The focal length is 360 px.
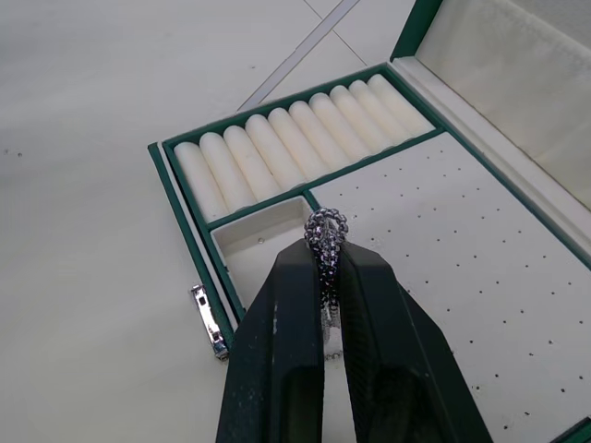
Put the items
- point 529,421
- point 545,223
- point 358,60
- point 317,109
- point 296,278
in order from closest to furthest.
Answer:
point 296,278
point 529,421
point 545,223
point 317,109
point 358,60

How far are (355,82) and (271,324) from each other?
0.204 meters

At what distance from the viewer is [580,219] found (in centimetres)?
17.6

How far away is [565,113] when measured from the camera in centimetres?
17.6

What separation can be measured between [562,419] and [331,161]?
142 millimetres

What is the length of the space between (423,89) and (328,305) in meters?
0.188

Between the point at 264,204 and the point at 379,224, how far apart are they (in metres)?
0.056

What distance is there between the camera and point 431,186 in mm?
180

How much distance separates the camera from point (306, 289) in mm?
70

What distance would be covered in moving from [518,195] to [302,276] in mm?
157

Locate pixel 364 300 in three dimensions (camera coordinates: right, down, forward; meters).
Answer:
(0.013, 0.015, 0.069)

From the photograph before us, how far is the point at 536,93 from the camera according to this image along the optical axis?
0.608ft

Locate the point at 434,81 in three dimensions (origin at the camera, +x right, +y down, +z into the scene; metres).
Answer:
(0.092, -0.092, 0.236)

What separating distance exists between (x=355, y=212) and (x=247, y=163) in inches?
2.43

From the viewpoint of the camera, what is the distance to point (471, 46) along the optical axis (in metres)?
0.210

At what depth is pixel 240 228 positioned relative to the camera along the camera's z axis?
177 millimetres

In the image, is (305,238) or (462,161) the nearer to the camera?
(305,238)

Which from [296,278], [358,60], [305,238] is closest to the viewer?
[296,278]

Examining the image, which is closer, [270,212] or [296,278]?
[296,278]

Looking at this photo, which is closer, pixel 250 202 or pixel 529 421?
pixel 529 421

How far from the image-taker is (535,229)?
169 mm

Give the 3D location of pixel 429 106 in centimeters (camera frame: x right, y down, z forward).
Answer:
(8.1, -6.9, 21.6)

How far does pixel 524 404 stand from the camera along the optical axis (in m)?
0.126
